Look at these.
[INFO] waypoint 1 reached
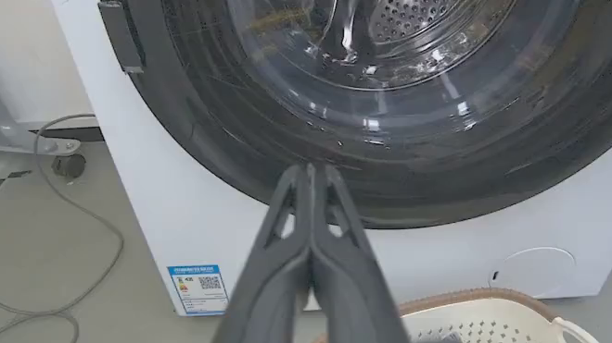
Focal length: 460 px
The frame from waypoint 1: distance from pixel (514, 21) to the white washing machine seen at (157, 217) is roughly 44 centimetres
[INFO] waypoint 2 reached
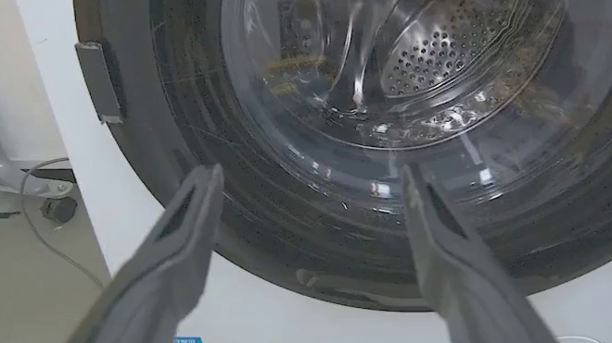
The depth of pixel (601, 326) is 48 centimetres.
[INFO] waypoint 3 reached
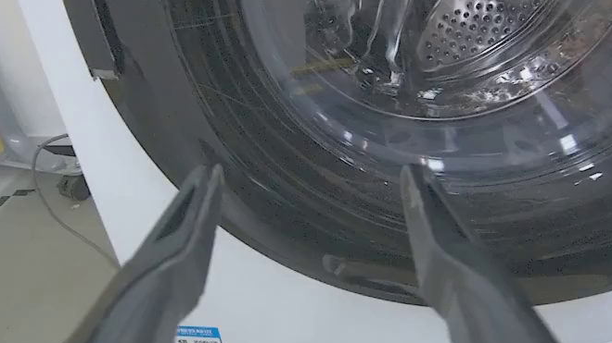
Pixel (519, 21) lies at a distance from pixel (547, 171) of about 11 centimetres.
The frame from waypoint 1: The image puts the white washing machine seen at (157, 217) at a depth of 54 centimetres.
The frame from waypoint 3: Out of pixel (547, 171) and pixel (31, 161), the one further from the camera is pixel (31, 161).
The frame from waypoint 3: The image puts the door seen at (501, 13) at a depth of 31 centimetres.
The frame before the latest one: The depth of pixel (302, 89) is 39 centimetres.
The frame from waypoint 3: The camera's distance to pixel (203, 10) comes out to 28 centimetres.
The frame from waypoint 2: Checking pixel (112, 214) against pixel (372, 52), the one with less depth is pixel (372, 52).
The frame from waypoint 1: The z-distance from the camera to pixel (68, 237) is 88 centimetres.
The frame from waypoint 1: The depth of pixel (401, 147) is 47 centimetres.
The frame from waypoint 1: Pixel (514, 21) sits 42 centimetres from the camera.
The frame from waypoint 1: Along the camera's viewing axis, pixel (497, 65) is 44 centimetres out.
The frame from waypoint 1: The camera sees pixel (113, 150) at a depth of 48 centimetres.
